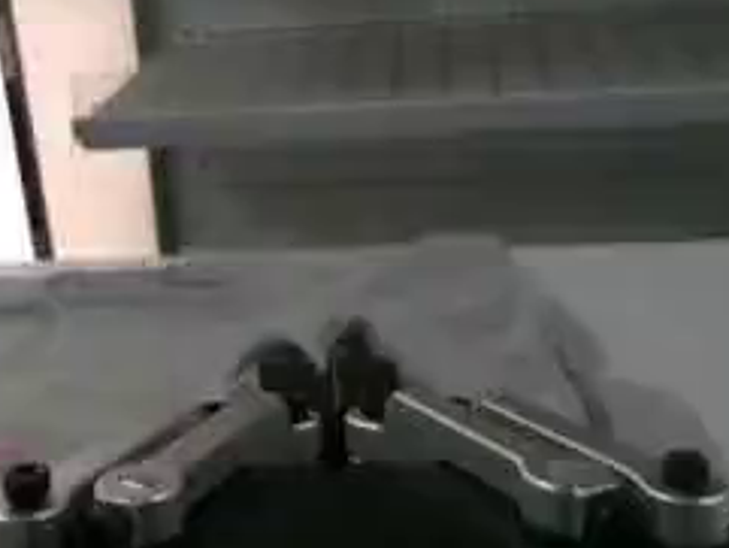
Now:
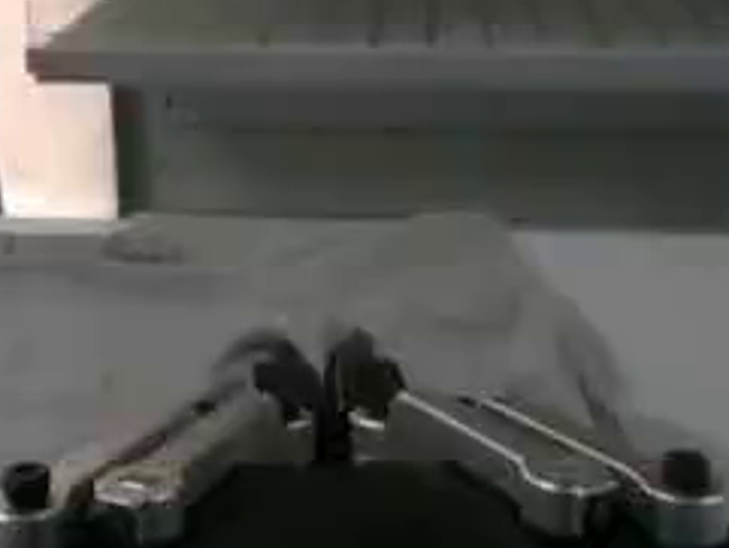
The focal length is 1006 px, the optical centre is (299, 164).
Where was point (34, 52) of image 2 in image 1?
[79, 123]
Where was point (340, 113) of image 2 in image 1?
[365, 165]
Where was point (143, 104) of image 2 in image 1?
[179, 163]
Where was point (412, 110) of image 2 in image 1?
[434, 158]
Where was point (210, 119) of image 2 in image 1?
[243, 177]
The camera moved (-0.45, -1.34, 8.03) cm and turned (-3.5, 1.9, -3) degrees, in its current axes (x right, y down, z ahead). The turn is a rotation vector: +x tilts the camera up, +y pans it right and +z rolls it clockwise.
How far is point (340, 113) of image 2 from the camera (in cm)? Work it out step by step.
In image 1: (365, 165)
Lens distortion: small
With the camera's turn undone = (365, 165) rotated by (3.5, -1.9, 3) degrees = (333, 106)
Shift in x = 333 - 340 = -7 px, too small to triangulate
Depth by eye ≈ 139.5 cm
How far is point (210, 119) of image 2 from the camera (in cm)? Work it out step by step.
In image 1: (243, 177)
Lens distortion: small
With the camera's turn undone = (243, 177) rotated by (3.5, -1.9, 3) degrees = (210, 112)
Shift in y = 112 - 119 = -7 px, too small to triangulate
Depth by eye ≈ 143.2 cm
